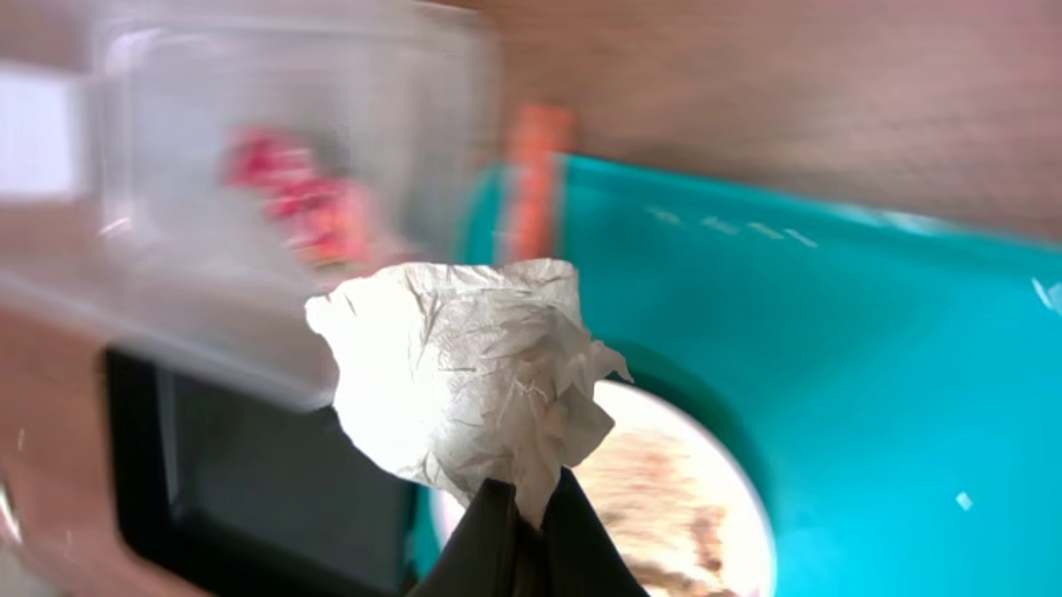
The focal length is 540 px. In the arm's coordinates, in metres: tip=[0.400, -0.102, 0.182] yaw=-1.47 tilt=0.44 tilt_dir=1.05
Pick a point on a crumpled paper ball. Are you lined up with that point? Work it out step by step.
Crumpled paper ball: at (465, 382)
Spot straight below the gripper: (666, 297)
Error right in the picture: about -0.009 m
Error up in the picture: about 0.020 m, after correcting for the viewing angle (in raw pixels, the point is below the landing spot)
Picture right, in the arm's axes = (cos(yaw), sin(yaw)) = (cos(-1.47), sin(-1.47)) = (0.101, -0.995)
Picture up, in the arm's axes = (-sin(yaw), cos(yaw)) = (0.995, 0.101)
Move = error right * picture right + error up * picture up = -0.009 * (0.101, -0.995) + 0.020 * (0.995, 0.101) = (0.019, 0.011) m
Target = tip + move = (0.400, -0.102) + (0.019, 0.011) = (0.419, -0.091) m
Distance to move = sqrt(0.019^2 + 0.011^2) = 0.022 m
Lined up (within 0.02 m)? 0.022 >= 0.02, so no
